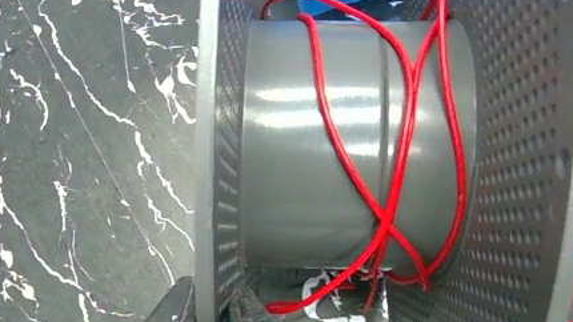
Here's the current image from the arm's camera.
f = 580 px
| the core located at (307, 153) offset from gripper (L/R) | right 2.6 centimetres |
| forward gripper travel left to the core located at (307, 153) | 3.3 centimetres |
